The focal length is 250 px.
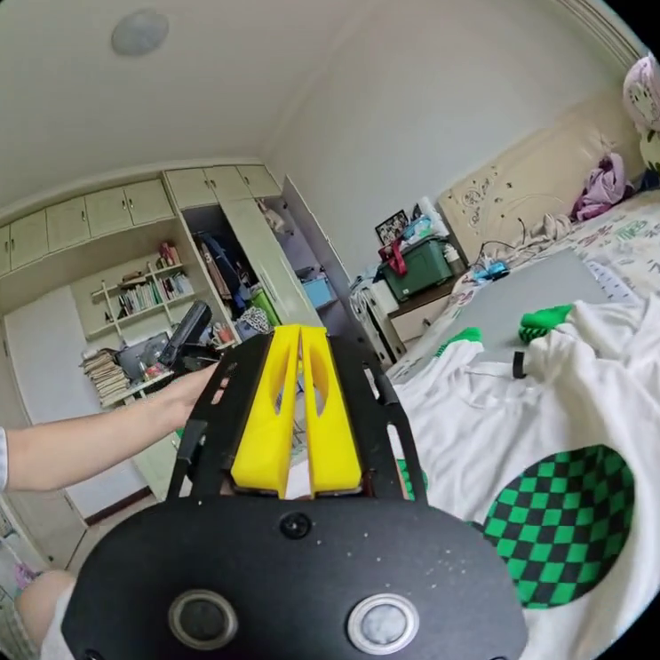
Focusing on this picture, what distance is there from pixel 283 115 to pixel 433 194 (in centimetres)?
237.5

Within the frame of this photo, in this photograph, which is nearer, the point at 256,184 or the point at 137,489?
the point at 137,489

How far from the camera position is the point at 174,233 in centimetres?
253.0

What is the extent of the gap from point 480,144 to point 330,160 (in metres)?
1.731

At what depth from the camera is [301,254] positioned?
3425 mm

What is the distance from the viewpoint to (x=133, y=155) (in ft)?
6.202

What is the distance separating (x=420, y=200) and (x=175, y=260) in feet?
9.481

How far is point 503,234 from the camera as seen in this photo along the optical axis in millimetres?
1788

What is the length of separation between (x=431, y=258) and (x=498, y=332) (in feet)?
5.237

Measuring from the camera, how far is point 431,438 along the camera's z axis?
0.381 m

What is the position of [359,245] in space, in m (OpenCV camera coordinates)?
(0.362, -0.988, 2.865)

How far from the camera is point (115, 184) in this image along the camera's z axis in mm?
1938

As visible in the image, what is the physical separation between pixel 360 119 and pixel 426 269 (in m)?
1.864

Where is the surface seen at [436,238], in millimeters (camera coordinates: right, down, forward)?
(973, -810, 2087)

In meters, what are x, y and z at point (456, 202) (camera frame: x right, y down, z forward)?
(1.194, -1.161, 2.015)

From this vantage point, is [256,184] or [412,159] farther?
[256,184]

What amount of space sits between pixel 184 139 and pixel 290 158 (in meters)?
1.463

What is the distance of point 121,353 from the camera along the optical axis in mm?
2024

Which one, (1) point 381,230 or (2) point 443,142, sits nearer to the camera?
(2) point 443,142

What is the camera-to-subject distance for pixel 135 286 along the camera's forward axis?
2.348 m

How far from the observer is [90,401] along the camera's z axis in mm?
1790
